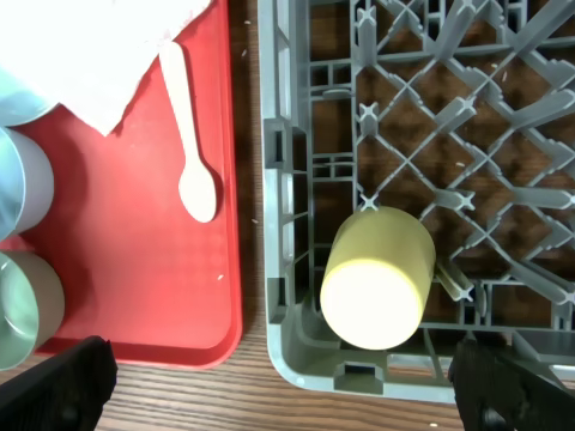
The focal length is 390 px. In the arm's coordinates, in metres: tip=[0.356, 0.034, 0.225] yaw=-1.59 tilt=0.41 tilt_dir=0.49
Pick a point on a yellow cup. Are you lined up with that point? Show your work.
Yellow cup: pixel (376, 278)
Spot straight below the gripper: (330, 256)
Gap right in the image ≈ 0.026 m
Gap up in the image ≈ -0.008 m
Image right, in the arm's axes = (cos(yaw), sin(yaw)) = (cos(-1.59), sin(-1.59)) = (-0.019, -1.000)
Image up, in the arm's axes = (-sin(yaw), cos(yaw)) = (1.000, -0.019)
Move = gap right * image right + gap up * image up = 0.026 * (-0.019, -1.000) + (-0.008) * (1.000, -0.019) = (-0.008, -0.026) m
Goal = tip + move = (0.356, 0.034) + (-0.008, -0.026) = (0.348, 0.008) m
Distance to move = sqrt((-0.008)^2 + (-0.026)^2) = 0.027 m
Lined up (within 0.02 m)? 0.027 >= 0.02, so no
